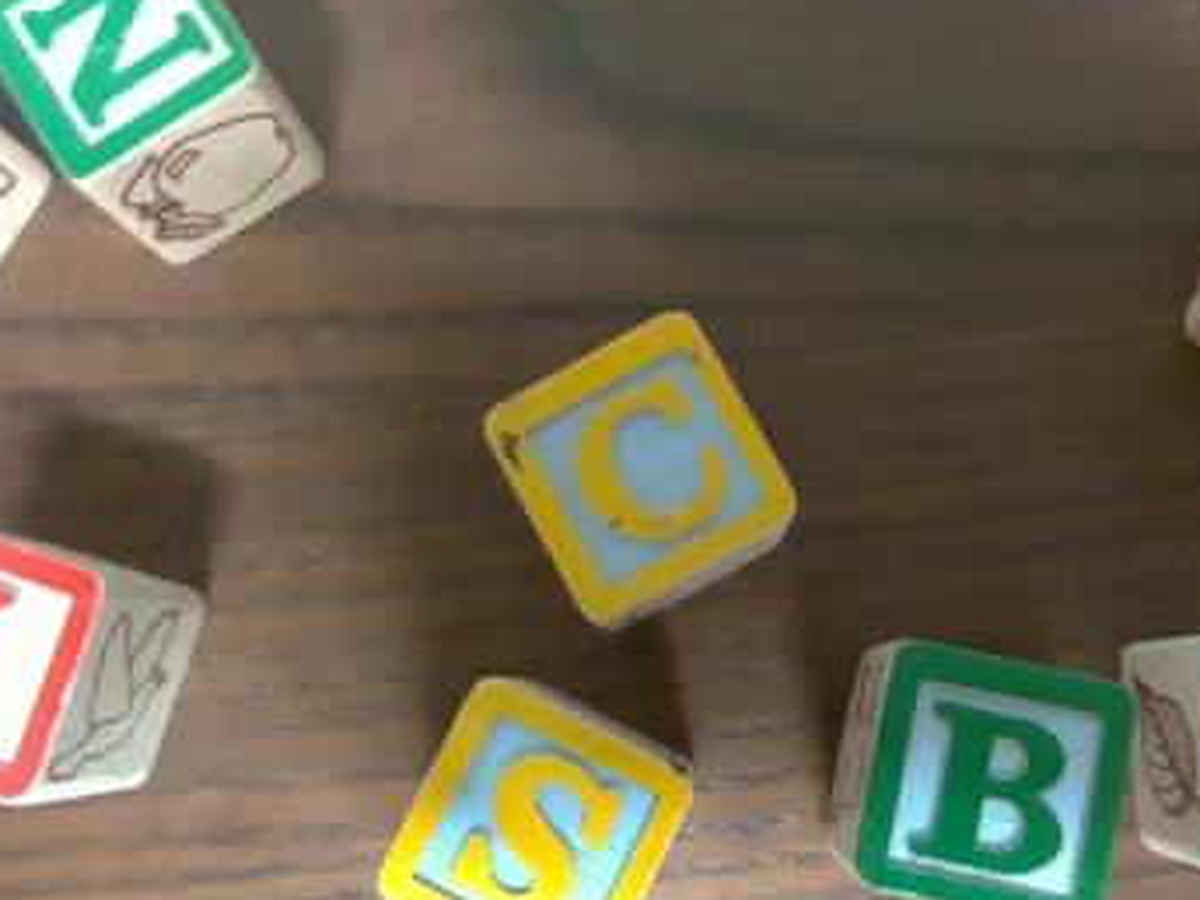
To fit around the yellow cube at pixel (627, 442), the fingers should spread 2.9 centimeters.
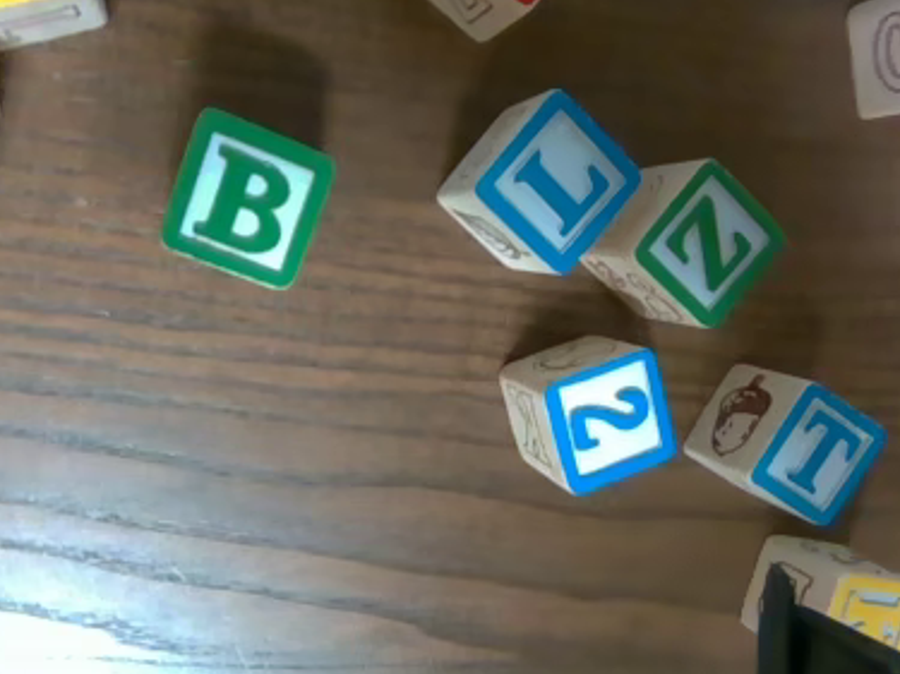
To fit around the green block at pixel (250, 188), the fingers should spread 3.0 centimeters.
